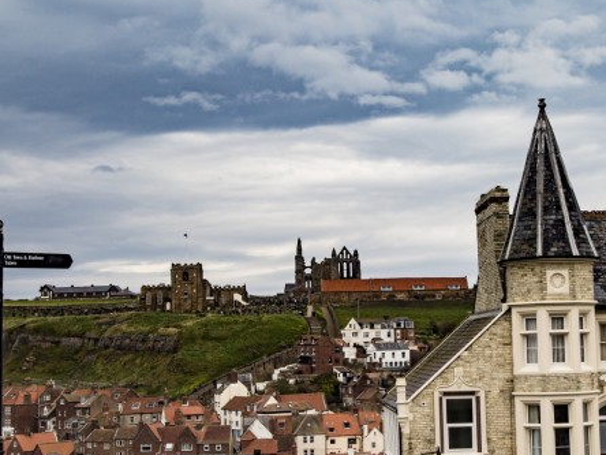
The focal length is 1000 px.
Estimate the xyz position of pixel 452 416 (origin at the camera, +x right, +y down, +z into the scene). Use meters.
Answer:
(4.02, 5.07, 26.77)

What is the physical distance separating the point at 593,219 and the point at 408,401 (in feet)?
28.5

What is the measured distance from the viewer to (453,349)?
27.8 meters

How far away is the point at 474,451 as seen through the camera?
87.1 ft

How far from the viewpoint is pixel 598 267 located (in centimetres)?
2889

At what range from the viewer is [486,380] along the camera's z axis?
2691cm

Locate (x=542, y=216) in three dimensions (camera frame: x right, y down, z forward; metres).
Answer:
(6.63, -0.30, 27.31)

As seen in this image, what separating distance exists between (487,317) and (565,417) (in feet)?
13.0

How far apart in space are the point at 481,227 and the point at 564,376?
683cm

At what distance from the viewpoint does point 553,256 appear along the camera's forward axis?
87.5 ft

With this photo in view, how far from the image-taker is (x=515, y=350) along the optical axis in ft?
88.0

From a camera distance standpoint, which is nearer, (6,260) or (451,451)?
(6,260)

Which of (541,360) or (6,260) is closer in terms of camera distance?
(6,260)

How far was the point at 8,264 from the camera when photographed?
17.8 m

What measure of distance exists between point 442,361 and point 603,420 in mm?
4895

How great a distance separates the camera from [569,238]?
88.3 feet

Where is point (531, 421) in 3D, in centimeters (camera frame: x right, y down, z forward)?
(616, 524, 2667)

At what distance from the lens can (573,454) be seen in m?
26.3

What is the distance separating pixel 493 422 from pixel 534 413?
1149mm

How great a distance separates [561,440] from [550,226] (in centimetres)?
581

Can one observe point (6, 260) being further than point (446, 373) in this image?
No
